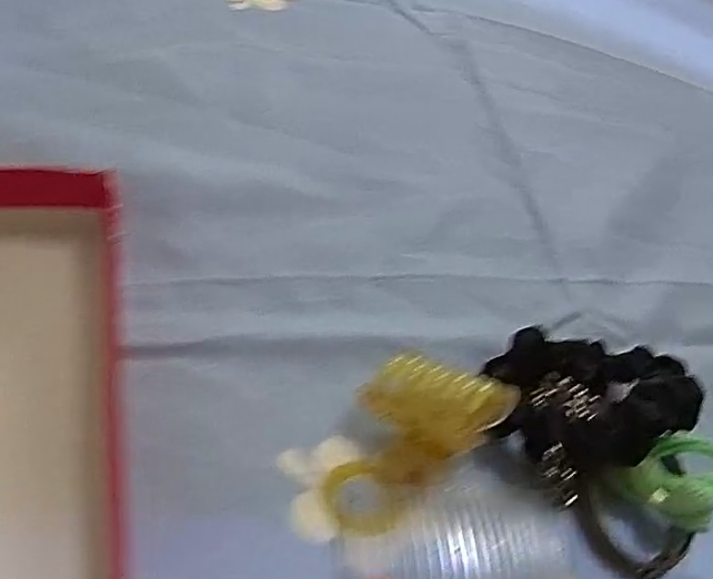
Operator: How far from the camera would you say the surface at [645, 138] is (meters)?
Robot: I'd say 0.41 m.
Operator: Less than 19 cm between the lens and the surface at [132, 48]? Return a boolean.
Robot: false
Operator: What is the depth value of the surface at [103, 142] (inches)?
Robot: Estimated at 11 in.
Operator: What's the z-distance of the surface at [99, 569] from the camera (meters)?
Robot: Depth: 0.16 m.
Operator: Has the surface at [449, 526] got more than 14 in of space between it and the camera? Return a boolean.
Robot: false
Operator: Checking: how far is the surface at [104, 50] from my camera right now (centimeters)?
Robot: It's about 31 cm away.
